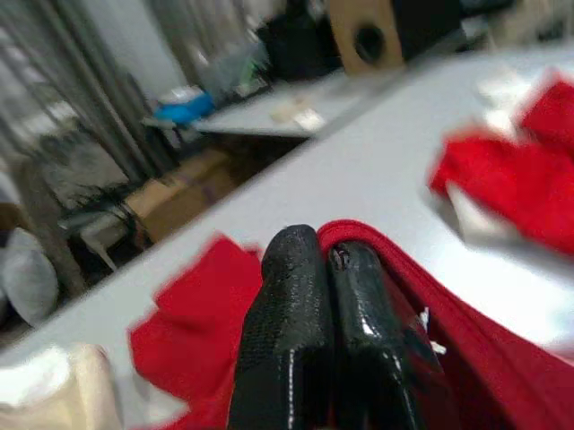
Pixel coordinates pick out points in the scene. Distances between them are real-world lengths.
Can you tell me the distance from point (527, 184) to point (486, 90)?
0.34 m

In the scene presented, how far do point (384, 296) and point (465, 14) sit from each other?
1.21 metres

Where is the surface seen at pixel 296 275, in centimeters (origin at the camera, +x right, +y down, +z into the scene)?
(0.1, 1.1, 6.9)

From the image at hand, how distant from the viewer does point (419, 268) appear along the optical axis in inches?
3.66

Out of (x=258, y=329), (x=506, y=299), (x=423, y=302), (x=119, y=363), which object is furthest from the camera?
(x=119, y=363)

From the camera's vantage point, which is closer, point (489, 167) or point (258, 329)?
point (258, 329)

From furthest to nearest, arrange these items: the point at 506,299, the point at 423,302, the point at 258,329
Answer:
the point at 506,299 > the point at 423,302 > the point at 258,329

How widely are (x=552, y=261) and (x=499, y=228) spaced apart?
0.159 feet

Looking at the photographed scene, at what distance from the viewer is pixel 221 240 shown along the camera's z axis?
45.4 centimetres

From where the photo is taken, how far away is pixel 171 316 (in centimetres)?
38.1

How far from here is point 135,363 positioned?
0.37 m

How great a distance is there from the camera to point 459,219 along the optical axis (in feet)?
1.20

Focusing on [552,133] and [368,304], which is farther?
[552,133]

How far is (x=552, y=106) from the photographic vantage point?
387 millimetres

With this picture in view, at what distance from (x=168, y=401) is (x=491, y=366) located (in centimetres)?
32.8

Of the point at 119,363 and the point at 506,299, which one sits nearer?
the point at 506,299

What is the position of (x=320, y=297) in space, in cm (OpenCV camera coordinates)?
(0.5, 1.5, 6.5)

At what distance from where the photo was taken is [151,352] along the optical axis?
0.37 metres

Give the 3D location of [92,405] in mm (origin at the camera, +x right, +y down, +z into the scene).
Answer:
(-168, 161, 306)

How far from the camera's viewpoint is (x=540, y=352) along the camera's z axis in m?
0.08

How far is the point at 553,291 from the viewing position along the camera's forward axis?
27.8 centimetres

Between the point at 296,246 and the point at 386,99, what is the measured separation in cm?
78.3

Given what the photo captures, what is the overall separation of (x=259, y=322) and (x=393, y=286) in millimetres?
28
